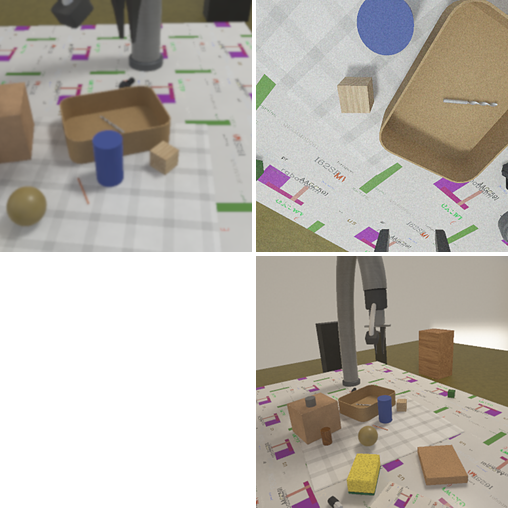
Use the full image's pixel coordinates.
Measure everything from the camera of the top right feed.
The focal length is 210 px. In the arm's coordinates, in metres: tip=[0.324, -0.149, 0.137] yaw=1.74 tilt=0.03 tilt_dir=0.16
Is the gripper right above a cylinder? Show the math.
Cylinder: pixel (385, 25)
Spot straight below the gripper: (411, 81)
Gap right in the image ≈ -0.021 m
Gap up in the image ≈ 0.071 m
Image right, in the arm's axes = (cos(yaw), sin(yaw)) = (cos(1.74), sin(1.74)) = (-0.168, 0.986)
Image up, in the arm's axes = (-sin(yaw), cos(yaw)) = (-0.986, -0.168)
Move = gap right × image right + gap up × image up = -0.021 × (-0.168, 0.986) + 0.071 × (-0.986, -0.168) = (-0.066, -0.033) m
Target = tip + move = (0.324, -0.149) + (-0.066, -0.033) = (0.258, -0.182) m
Length of the move = √((-0.066)² + (-0.033)²) = 0.074 m
Lined up (within 0.02 m)? 0.074 ≥ 0.02, so no
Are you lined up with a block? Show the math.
Block: pixel (356, 94)
Spot straight below the gripper: (411, 81)
Gap right in the image ≈ -0.066 m
Gap up in the image ≈ -0.006 m
Image right, in the arm's axes = (cos(yaw), sin(yaw)) = (cos(1.74), sin(1.74)) = (-0.168, 0.986)
Image up, in the arm's axes = (-sin(yaw), cos(yaw)) = (-0.986, -0.168)
Move = gap right × image right + gap up × image up = -0.066 × (-0.168, 0.986) + (-0.006) × (-0.986, -0.168) = (0.017, -0.064) m
Target = tip + move = (0.324, -0.149) + (0.017, -0.064) = (0.341, -0.213) m
Length of the move = √(0.017² + (-0.064)²) = 0.066 m
Lined up (within 0.02 m)? 0.066 ≥ 0.02, so no
